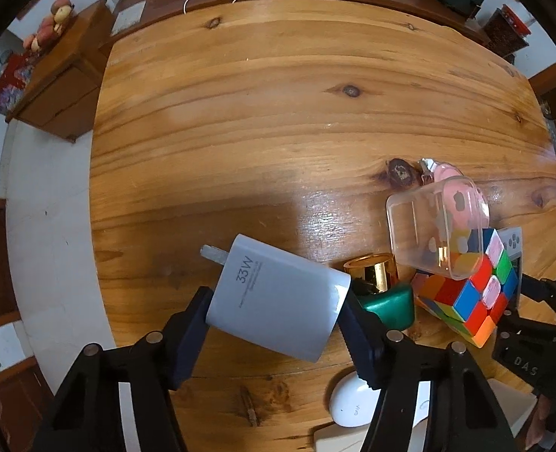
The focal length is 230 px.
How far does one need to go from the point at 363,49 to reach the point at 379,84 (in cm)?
4.1

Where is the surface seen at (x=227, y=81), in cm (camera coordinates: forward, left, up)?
(14.1, 3.6, 10.4)

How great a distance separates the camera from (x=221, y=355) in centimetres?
13.6

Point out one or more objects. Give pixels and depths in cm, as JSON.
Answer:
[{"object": "gold cap", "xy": [372, 271], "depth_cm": 10.9}, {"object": "white earbud case", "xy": [349, 402], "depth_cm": 11.6}, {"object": "wooden table", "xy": [272, 122], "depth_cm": 14.1}]

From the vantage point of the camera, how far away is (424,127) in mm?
144

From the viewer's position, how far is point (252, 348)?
0.137 metres

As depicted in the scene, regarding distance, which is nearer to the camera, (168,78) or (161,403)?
(161,403)

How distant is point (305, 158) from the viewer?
14.1 centimetres

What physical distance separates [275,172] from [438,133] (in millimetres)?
138

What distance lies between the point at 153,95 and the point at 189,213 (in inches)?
3.97

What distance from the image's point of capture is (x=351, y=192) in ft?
0.462

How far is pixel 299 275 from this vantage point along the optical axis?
0.307ft

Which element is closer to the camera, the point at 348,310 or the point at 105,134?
the point at 348,310

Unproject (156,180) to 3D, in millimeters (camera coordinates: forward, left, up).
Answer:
(138, 80, 30)

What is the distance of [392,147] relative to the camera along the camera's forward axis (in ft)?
0.467

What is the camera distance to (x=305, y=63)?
0.468 ft

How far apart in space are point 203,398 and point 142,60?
284 millimetres
